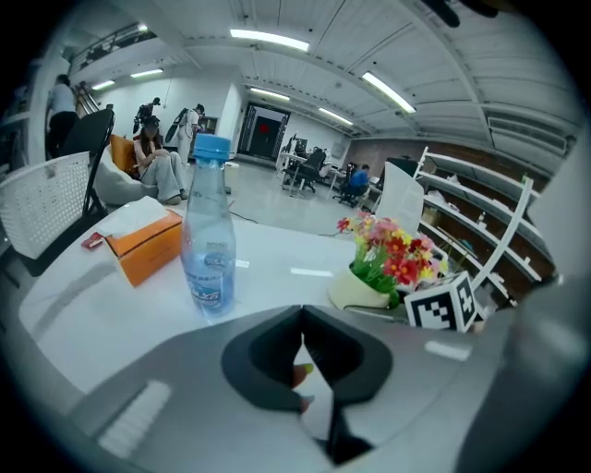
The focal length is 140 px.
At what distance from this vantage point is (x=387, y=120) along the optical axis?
304.7cm

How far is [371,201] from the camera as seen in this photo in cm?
389.0

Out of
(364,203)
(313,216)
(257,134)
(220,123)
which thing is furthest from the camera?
(257,134)

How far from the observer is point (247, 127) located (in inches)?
179.28

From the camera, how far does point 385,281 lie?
0.21 meters

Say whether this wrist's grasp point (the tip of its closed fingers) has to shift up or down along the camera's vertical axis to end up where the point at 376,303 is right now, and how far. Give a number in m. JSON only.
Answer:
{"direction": "down", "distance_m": 0.062}

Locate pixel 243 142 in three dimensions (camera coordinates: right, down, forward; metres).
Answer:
(-2.318, -3.802, 4.852)

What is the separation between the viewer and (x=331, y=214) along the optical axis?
2359 millimetres

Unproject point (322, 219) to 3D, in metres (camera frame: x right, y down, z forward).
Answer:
(0.334, -0.237, 2.021)

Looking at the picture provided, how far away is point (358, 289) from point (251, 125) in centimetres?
658.3

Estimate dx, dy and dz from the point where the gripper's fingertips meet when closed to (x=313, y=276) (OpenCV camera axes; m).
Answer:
(0.025, 0.049, 0.225)

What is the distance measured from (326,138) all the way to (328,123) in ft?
1.93

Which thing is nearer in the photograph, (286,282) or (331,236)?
(286,282)

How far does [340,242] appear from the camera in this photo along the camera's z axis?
0.54 metres

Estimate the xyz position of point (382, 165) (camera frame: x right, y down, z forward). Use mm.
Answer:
(2605, -2200, 3748)

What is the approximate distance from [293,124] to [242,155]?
240.5 cm

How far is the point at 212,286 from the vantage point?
14.3cm

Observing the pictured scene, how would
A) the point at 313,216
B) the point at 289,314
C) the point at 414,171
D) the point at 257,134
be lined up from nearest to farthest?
the point at 289,314 < the point at 313,216 < the point at 414,171 < the point at 257,134

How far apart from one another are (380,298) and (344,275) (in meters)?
0.07

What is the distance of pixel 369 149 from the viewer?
436.3 cm

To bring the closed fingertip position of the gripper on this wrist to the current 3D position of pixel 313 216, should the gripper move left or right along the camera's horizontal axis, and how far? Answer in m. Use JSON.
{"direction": "right", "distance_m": 0.189}

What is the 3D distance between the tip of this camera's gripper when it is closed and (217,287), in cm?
11.4

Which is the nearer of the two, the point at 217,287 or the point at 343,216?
the point at 217,287

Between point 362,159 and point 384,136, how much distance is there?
120.4 centimetres

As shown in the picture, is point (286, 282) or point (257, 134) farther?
point (257, 134)

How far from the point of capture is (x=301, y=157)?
2.95 metres

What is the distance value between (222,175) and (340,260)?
40.1cm
